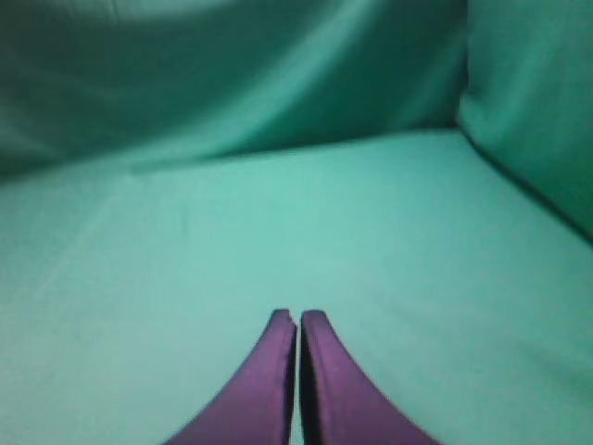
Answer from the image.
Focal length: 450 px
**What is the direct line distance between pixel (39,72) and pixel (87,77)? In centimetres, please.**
~6.4 centimetres

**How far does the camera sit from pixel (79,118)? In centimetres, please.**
It's about 67.5 centimetres away.

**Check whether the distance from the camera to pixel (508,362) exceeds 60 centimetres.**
nope

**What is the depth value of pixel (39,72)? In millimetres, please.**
Close to 637 millimetres.

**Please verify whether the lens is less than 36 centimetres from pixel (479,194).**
nope

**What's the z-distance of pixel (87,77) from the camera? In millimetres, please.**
It's about 643 millimetres away.

